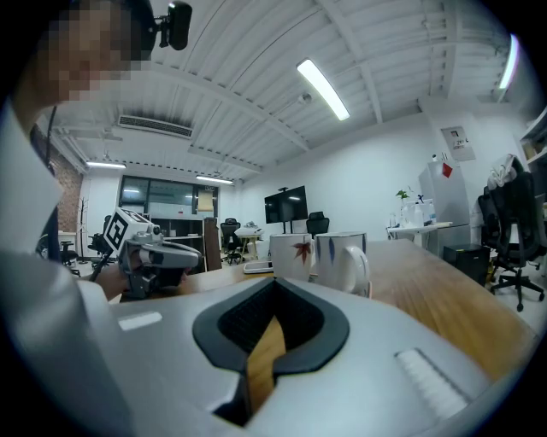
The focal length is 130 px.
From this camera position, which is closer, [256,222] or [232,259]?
[232,259]

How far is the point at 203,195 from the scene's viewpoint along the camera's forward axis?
14.425ft

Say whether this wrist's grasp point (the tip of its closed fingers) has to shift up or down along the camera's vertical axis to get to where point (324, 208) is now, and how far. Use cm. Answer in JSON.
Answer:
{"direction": "up", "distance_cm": 20.3}

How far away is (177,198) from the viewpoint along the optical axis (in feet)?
12.806

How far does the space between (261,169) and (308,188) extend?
6.788 ft

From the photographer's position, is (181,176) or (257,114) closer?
(257,114)

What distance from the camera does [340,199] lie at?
8.078 ft

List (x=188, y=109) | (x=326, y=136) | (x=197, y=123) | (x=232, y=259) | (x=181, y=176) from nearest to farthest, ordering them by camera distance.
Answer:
(x=188, y=109) → (x=197, y=123) → (x=326, y=136) → (x=232, y=259) → (x=181, y=176)

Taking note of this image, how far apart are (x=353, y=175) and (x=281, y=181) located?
1931 mm

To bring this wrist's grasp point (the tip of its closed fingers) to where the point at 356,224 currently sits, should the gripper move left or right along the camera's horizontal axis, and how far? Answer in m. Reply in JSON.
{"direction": "right", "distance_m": 1.542}

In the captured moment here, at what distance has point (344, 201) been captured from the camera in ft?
7.856

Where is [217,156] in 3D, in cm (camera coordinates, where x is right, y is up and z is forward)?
(-162.5, 164.2, 321.5)

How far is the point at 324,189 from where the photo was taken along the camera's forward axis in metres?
2.717

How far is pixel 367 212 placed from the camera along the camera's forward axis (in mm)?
2083

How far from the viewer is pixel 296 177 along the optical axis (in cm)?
326.5

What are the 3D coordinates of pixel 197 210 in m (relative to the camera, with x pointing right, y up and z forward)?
(-2.863, 0.188, 4.237)

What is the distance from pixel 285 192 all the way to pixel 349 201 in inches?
55.92

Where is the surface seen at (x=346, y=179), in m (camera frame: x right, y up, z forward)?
(1.430, 0.730, 2.373)

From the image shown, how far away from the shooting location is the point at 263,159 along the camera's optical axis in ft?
12.206

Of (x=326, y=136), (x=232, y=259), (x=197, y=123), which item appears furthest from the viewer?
(x=232, y=259)

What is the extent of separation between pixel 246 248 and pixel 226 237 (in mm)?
628

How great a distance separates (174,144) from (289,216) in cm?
294.2

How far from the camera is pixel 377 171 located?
1935 millimetres

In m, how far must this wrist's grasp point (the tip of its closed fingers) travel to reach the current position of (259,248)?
3.551

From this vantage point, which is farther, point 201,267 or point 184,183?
point 184,183

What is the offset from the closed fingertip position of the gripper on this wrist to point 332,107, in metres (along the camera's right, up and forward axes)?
(0.843, 1.640, 1.368)

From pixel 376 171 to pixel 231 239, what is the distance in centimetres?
361.2
